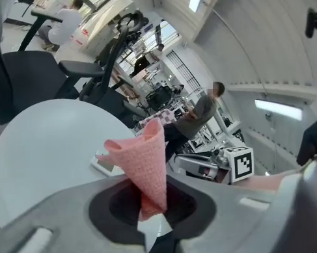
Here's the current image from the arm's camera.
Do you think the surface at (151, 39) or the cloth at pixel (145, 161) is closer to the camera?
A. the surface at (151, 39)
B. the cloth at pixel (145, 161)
B
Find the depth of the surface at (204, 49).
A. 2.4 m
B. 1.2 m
A
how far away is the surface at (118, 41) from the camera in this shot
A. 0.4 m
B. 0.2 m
A
